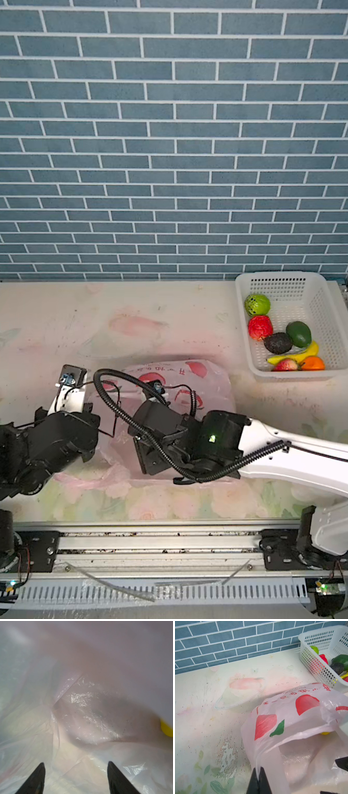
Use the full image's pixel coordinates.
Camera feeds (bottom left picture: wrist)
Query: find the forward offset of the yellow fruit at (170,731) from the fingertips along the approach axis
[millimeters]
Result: Close to 104 millimeters.
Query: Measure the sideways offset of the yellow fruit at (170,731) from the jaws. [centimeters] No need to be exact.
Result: It comes to 20 centimeters to the right.
